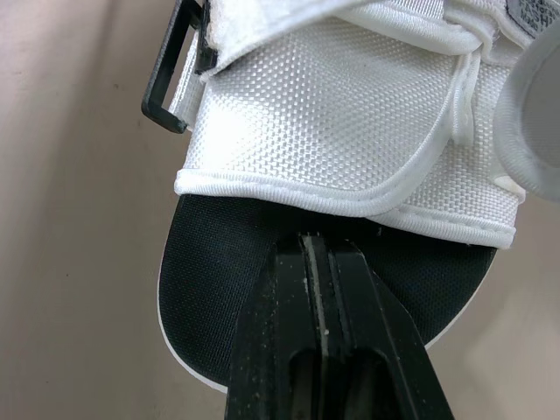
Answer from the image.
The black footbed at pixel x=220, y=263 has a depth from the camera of 9.5 cm.
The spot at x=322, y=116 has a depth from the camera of 8.2 cm.
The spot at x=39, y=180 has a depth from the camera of 12.7 cm.
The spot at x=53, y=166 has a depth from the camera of 12.9 cm.
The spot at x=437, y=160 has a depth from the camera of 9.2 cm.
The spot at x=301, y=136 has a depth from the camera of 8.1 cm.
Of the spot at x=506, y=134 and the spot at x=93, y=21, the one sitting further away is the spot at x=93, y=21.
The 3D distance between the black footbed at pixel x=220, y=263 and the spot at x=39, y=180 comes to 8.5 cm.
